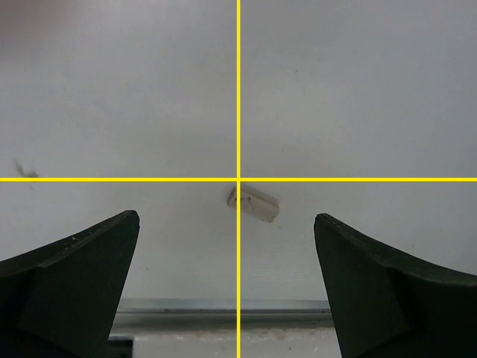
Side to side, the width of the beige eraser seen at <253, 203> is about 27 mm.
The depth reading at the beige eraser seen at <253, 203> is 308 mm.
